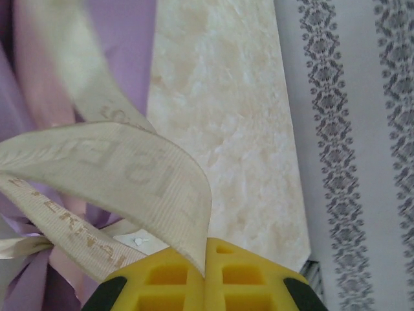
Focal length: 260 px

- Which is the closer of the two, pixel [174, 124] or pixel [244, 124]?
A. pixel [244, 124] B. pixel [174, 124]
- B
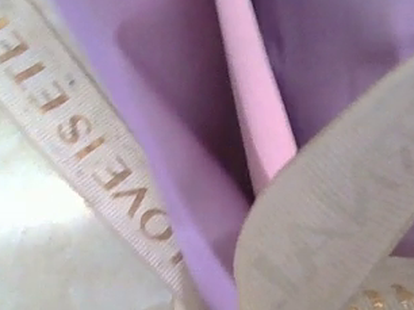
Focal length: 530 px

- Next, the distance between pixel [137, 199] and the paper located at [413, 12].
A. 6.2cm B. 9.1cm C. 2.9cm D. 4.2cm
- B
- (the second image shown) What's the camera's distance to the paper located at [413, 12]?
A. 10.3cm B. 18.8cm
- A
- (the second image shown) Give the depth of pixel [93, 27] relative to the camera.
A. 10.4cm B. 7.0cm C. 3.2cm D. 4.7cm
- A
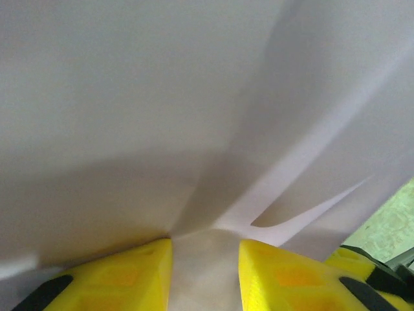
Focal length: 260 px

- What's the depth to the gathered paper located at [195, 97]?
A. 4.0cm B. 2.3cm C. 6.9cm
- C
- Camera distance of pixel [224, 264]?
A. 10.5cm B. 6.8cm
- A
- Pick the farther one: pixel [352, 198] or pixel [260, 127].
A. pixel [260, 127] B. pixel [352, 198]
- B
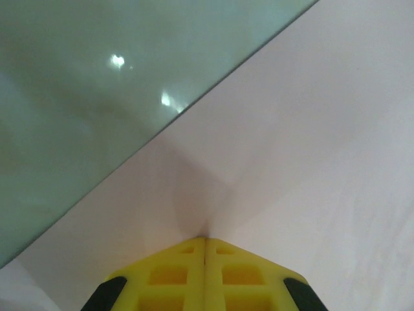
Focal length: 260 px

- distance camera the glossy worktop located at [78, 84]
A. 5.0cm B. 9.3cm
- A
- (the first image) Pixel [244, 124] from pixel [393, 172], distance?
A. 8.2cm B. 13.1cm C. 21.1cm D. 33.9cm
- D
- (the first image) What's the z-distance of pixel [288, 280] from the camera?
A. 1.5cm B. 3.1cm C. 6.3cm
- C
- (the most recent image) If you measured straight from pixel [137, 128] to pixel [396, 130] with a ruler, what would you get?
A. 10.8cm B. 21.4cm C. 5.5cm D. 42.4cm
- A
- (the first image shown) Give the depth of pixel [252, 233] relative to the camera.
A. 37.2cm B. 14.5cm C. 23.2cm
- A
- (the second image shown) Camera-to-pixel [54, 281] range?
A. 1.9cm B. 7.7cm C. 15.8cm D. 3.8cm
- C
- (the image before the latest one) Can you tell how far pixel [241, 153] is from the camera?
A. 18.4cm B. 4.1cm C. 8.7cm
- C
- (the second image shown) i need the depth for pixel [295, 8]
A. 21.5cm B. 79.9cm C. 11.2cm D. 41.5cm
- C
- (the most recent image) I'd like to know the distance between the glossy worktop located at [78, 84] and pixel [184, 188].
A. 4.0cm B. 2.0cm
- A
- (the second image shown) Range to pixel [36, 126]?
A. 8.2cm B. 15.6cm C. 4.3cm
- B
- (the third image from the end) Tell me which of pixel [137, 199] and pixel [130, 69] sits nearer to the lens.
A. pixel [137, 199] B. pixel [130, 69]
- B
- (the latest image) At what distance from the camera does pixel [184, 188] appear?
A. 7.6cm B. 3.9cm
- A
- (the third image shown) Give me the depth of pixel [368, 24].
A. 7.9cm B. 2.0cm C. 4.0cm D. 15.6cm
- A
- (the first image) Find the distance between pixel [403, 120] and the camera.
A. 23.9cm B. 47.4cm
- B
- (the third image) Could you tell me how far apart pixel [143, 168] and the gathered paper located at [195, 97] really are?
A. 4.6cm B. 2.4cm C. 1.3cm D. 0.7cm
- B
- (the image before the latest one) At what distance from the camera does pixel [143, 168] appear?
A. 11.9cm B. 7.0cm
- B
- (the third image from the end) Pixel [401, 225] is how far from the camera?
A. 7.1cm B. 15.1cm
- A
